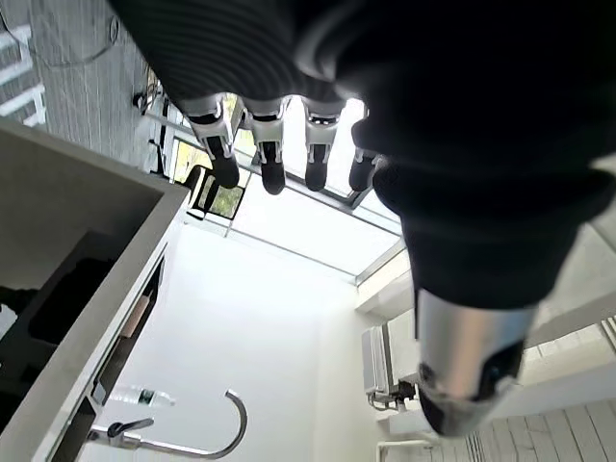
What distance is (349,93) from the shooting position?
2.62 inches

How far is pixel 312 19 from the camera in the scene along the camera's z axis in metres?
0.060

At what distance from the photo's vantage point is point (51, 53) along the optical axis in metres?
1.129

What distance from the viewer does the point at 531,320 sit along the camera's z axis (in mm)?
82

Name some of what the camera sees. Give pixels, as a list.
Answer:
- curved faucet [243,423]

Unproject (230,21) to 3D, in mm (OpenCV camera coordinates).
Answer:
(-20, -53, 71)

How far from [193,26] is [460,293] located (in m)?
0.095

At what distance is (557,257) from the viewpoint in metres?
0.067

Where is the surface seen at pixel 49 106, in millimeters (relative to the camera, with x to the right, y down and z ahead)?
(-1075, -579, 1215)

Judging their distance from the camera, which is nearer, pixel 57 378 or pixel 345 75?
pixel 345 75

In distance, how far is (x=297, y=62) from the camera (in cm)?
7.2

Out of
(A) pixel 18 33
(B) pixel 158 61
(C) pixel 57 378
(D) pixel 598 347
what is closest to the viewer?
(B) pixel 158 61

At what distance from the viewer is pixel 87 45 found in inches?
51.87

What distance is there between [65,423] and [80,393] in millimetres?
55

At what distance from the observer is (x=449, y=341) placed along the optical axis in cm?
9.0

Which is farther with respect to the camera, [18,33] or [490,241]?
[18,33]

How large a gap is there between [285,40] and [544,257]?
0.077 meters
